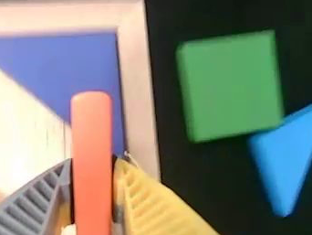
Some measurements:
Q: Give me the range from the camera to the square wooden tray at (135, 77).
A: ~14.9 cm.
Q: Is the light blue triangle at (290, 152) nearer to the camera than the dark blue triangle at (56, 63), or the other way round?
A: The dark blue triangle.
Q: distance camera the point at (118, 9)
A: ~14.4 cm.
